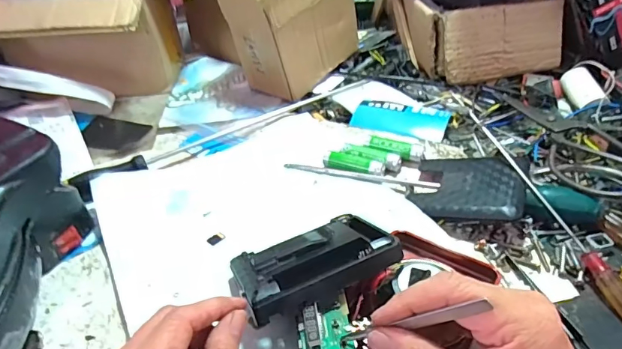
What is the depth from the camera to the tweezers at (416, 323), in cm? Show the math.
Edge pixels: (341, 340), (490, 304)
True size parallel to the image plane ~ 8.7 cm
Apparent size = sqrt((490 - 341)**2 + (340 - 304)**2) = 153 px
Focal length ~ 450 px
Depth = focal length * true size / apparent size = 450 * 8.7 / 153 = 25.6 cm
